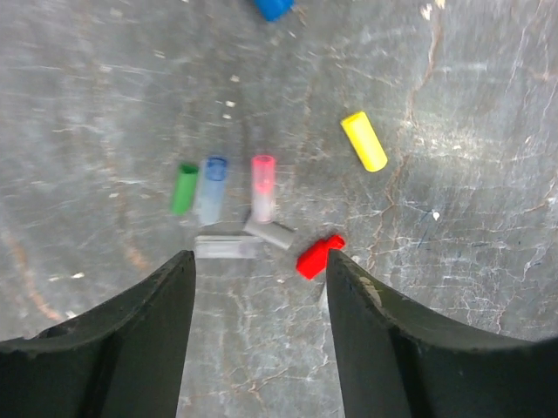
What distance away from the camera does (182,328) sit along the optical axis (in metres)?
0.122

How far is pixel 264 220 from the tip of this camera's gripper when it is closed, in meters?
0.087

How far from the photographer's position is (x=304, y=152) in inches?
8.35

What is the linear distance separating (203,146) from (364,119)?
9.1 centimetres

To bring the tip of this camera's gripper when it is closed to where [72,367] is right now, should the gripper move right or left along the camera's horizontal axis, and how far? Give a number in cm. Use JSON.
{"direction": "left", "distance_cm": 2.2}

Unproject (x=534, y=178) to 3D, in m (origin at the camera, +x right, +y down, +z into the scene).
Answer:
(0.134, -0.016, 0.202)

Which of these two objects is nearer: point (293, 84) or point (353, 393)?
point (353, 393)

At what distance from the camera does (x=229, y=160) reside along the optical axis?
220mm

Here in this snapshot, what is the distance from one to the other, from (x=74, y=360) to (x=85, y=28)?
19.9cm

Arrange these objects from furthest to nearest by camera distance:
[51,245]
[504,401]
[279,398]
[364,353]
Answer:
1. [279,398]
2. [51,245]
3. [364,353]
4. [504,401]

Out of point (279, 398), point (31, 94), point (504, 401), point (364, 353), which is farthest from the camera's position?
point (279, 398)

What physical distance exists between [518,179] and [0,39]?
0.965 feet

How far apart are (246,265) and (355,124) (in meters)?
0.119

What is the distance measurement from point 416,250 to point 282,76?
5.11 inches

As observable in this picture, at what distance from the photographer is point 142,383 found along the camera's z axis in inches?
3.19

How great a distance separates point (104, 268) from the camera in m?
0.275

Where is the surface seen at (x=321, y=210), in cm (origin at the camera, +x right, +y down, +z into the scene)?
(2.5, 0.1, 22.8)

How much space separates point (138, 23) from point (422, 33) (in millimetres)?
141

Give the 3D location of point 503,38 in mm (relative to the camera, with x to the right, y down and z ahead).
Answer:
(102, -78, 174)

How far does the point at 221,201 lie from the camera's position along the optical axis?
9.21 inches

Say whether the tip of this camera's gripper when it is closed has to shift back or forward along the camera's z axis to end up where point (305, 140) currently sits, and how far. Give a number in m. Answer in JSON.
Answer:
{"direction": "forward", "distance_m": 0.060}

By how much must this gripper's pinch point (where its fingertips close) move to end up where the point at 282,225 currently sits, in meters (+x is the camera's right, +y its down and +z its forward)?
(0.010, -0.009, 0.087)

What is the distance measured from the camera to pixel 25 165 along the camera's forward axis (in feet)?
0.791

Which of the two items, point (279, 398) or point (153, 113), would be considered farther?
point (279, 398)

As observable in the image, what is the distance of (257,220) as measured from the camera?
0.235 meters

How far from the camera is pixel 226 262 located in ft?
0.842

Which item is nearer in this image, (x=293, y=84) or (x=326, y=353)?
(x=293, y=84)
